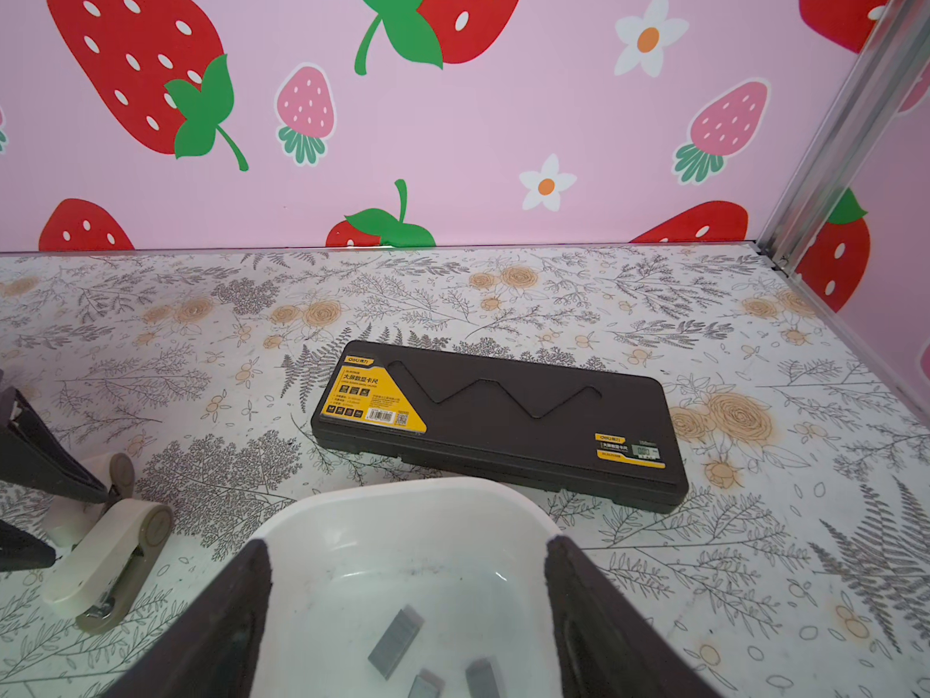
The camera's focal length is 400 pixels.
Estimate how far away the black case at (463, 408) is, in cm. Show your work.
Real size ≈ 24.4 cm
Edges: (328, 382), (679, 450)
Size in the image = sqrt((679 - 328)^2 + (450 - 382)^2) = 358 px
Depth = focal length * real size / size in the image = 400 * 24.4 / 358 = 27.3 cm
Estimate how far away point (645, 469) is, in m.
0.242
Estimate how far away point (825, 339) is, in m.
0.339
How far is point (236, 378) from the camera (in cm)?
35.8
